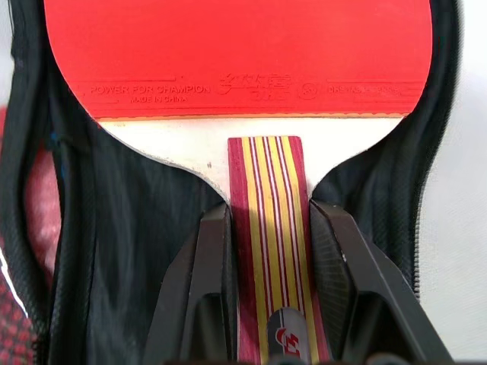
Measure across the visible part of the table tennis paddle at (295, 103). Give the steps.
Real span ≈ 12.5 cm
Edges: (81, 103), (415, 103)
Span in the image = 415 − 81 = 334 px
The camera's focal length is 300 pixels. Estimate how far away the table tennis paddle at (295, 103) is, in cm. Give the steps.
Depth = focal length × real span ÷ span in the image = 300 × 12.5 ÷ 334 = 11.2 cm
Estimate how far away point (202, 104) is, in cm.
10.4
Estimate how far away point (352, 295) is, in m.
0.062
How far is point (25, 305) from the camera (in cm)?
9.5
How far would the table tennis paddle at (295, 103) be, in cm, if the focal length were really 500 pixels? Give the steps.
Depth = focal length × real span ÷ span in the image = 500 × 12.5 ÷ 334 = 18.7 cm
